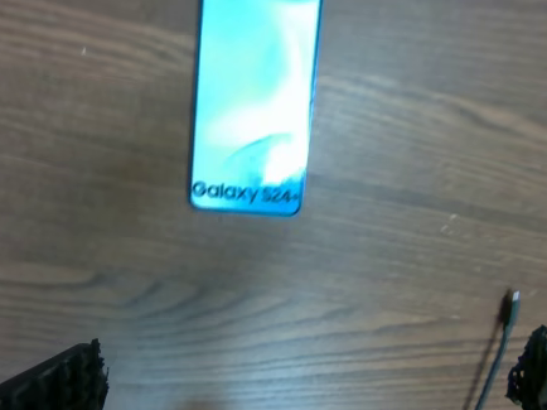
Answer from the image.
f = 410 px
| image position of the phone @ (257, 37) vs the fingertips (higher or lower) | higher |
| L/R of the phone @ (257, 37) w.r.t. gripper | left |
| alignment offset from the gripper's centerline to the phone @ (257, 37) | left: 1.0 in and up: 2.5 in |
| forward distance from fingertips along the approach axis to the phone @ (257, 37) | 8.1 in |
